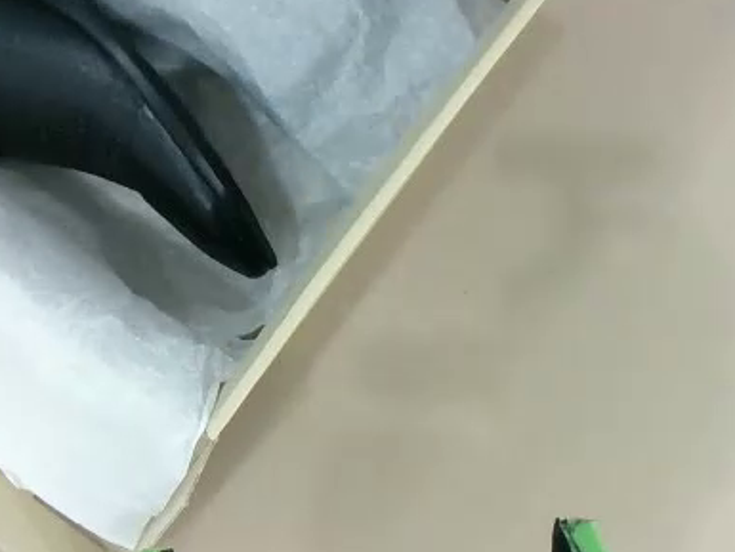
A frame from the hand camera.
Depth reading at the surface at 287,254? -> 26.3 cm
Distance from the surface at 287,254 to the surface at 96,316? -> 7.7 cm
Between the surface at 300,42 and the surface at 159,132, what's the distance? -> 5.7 cm
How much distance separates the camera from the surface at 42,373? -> 22.3 cm
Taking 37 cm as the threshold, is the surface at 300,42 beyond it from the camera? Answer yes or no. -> no
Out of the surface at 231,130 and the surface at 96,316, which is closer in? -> the surface at 96,316
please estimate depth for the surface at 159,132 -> 23.0 cm
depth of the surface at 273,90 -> 23.4 cm
